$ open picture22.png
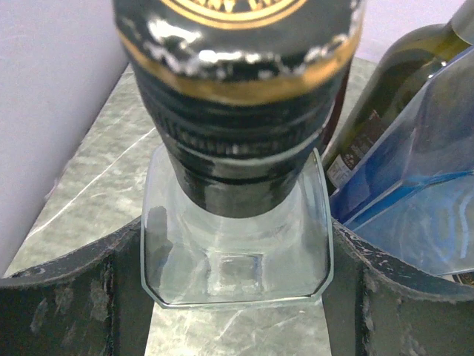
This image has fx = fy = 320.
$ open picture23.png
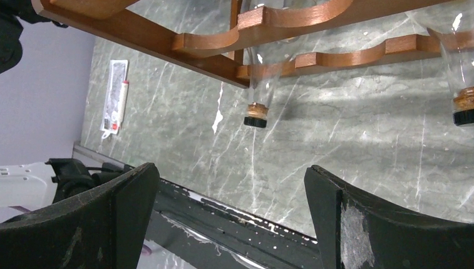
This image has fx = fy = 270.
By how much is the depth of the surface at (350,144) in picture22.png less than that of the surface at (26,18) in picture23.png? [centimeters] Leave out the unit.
6.8
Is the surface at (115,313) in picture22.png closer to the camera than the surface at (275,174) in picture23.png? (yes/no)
yes
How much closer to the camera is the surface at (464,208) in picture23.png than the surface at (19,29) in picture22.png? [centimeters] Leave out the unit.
5.5
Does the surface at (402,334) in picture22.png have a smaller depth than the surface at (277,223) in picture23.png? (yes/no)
yes
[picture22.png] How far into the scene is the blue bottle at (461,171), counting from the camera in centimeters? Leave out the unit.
9.0
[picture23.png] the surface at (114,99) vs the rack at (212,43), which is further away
surface at (114,99)
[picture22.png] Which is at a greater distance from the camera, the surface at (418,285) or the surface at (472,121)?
surface at (472,121)
